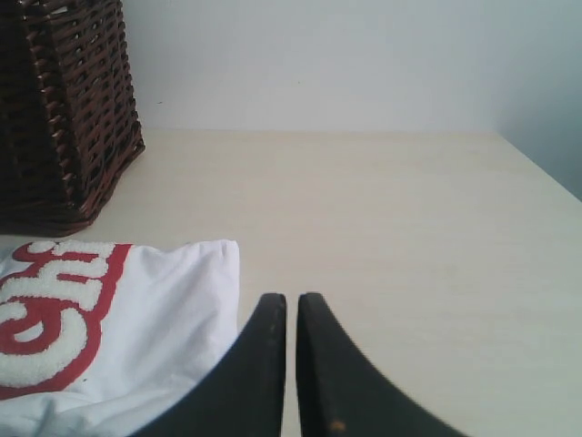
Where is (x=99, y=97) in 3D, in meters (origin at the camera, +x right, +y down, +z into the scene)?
(-0.202, -0.109, 0.480)

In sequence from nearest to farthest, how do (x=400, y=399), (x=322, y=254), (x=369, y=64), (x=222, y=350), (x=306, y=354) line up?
(x=400, y=399), (x=306, y=354), (x=222, y=350), (x=322, y=254), (x=369, y=64)

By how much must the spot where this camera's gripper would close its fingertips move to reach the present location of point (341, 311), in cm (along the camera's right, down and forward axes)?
(4.4, 6.2, 26.0)

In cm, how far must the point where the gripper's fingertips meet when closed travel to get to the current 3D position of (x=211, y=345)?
23.8

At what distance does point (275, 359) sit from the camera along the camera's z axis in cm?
8.5

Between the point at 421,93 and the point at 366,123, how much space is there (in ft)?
0.304

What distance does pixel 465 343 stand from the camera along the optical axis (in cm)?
36.0

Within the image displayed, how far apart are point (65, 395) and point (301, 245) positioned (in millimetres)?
239

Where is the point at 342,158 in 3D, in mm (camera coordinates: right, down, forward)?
(75, -60, 633)

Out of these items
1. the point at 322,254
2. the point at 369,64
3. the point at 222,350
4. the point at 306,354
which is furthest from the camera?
the point at 369,64

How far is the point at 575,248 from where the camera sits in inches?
18.78

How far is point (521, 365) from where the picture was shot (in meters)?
0.346

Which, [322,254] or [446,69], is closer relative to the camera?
[322,254]

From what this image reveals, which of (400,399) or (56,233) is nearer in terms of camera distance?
(400,399)

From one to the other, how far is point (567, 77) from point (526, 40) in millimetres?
96

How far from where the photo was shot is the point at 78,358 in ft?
1.045

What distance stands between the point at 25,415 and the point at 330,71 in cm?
54.4

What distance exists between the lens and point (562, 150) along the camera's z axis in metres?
0.751

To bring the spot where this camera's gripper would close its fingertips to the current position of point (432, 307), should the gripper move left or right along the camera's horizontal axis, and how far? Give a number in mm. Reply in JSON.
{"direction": "right", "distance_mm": 125}

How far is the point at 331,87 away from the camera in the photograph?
0.673m

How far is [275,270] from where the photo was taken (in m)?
0.421

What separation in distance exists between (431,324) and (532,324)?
88 mm

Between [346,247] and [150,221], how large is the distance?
210mm

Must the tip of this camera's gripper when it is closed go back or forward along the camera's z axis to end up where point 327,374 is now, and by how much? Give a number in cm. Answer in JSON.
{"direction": "back", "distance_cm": 4.2}

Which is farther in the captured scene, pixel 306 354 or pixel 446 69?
pixel 446 69

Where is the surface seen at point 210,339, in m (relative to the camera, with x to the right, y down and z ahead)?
(-0.060, 0.105, 0.344)

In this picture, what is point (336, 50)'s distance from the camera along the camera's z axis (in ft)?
2.098
